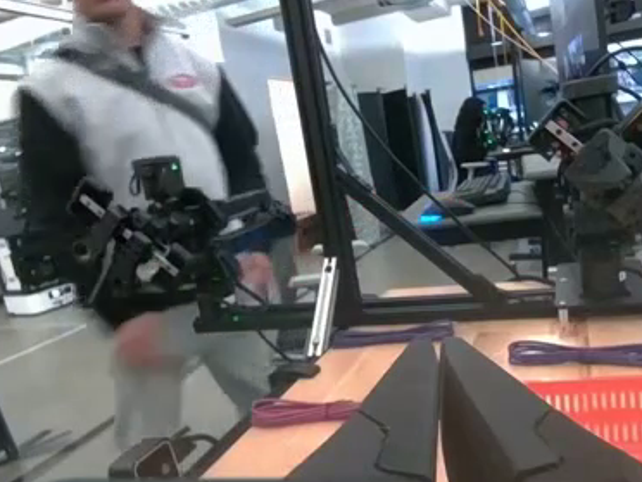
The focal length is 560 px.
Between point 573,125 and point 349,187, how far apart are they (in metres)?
0.330

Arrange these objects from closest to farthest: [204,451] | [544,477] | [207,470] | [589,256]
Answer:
[544,477]
[207,470]
[204,451]
[589,256]

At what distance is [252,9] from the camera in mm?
5014

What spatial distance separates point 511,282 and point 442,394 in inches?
33.77

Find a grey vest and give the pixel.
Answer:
(145, 120)

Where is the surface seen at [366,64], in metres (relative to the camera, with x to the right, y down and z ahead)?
(0.421, -1.563, 5.029)

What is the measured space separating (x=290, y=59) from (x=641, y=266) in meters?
0.540

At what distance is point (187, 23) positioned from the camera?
508.1 cm

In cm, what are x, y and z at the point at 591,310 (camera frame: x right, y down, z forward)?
(34.6, 8.8, 67.9)

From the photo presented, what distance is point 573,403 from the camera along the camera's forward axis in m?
0.419

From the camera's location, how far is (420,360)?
0.300ft

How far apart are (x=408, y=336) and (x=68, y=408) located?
266.7cm

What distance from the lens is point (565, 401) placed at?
421 mm

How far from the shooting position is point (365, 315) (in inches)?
32.76

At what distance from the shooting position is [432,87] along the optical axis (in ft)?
16.110

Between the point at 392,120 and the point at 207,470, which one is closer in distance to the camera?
the point at 207,470

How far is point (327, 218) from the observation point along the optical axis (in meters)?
0.806

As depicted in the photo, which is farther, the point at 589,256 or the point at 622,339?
the point at 589,256
